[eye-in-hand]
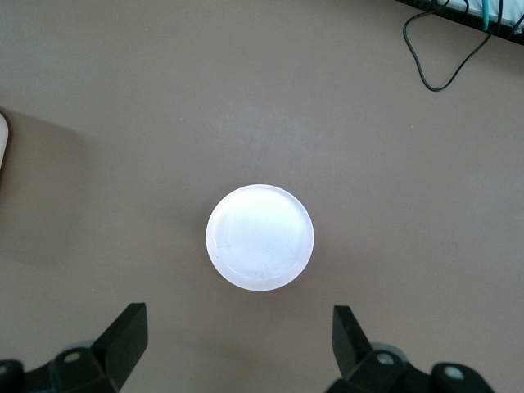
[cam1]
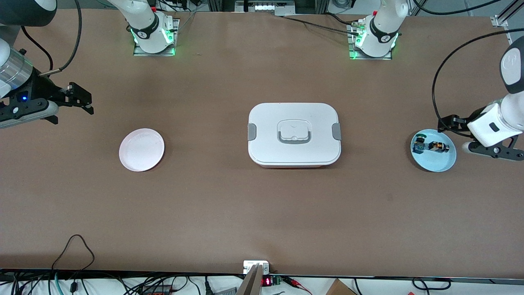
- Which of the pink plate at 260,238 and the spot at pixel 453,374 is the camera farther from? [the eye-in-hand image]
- The pink plate at 260,238
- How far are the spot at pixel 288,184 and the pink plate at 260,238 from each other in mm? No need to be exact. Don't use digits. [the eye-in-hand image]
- One hundred six millimetres
